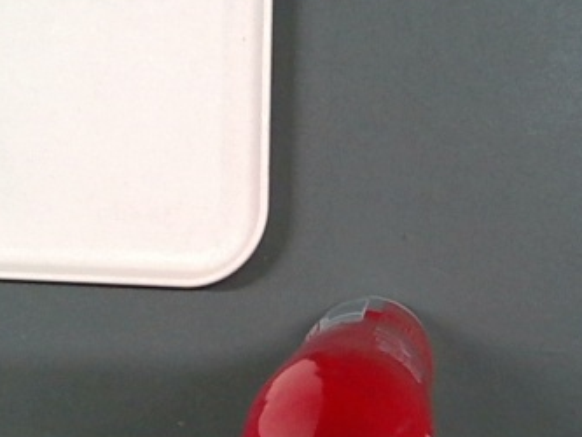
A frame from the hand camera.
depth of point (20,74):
0.30 m
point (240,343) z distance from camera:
0.29 m
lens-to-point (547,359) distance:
0.27 m
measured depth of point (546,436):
0.27 m
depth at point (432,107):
0.27 m
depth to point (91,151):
0.30 m
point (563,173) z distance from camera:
0.26 m
